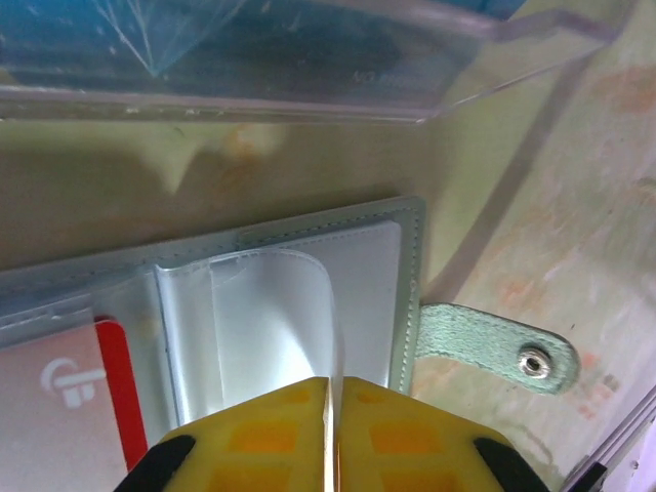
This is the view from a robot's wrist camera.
(1) Tell me how far into the scene the open card holder located at (x=369, y=277) sits, measured from the camera. [centimetres] Return JSON.
Solution: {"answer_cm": 11.2}
(2) camera to the red card located at (x=121, y=400) distance pls
[centimetres] Return JSON.
Solution: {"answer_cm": 7.7}
(3) Going by depth from the camera, is pixel (x=568, y=108) the nearer one relative to pixel (x=179, y=447)? Return JSON.
Solution: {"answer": false}
(4) Roughly how far is the red card located at (x=121, y=400) from pixel (x=179, y=447) in the actual scene, in centimetres? Return JSON.
Solution: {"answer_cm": 2.3}
